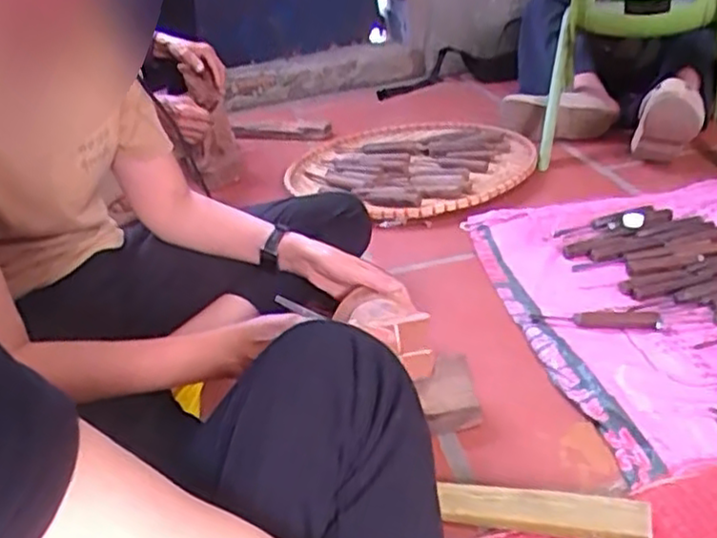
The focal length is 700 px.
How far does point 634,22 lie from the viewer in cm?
112.1

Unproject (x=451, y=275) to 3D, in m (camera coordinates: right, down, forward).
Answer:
(0.138, 0.009, 1.042)

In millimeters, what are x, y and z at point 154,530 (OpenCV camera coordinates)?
(-82, 105, 289)

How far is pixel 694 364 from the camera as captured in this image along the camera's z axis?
2.570 feet

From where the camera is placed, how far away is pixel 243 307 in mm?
906

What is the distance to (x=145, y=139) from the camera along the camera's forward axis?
0.871m

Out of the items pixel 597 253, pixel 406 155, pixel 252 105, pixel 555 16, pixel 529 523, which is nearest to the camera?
pixel 529 523

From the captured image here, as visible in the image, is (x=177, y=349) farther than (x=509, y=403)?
No

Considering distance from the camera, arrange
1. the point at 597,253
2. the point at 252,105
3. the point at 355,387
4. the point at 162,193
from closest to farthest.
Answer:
the point at 355,387, the point at 162,193, the point at 597,253, the point at 252,105

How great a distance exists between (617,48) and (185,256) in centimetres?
95.4

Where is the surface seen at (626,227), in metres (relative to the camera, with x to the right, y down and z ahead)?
(0.414, -0.064, 1.067)

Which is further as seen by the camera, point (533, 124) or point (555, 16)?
point (533, 124)

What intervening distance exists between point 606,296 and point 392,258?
0.348 meters

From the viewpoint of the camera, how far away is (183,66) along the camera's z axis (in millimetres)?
1332

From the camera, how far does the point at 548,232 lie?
3.540 feet

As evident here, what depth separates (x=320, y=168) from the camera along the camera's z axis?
143.1 cm

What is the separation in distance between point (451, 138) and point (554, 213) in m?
0.396

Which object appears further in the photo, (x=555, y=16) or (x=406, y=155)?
(x=406, y=155)

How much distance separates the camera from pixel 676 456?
2.201 ft

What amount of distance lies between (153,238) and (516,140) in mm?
735

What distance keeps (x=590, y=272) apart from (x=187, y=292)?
54.8cm

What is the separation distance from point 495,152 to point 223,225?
63.2 centimetres

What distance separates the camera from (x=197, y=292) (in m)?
0.933
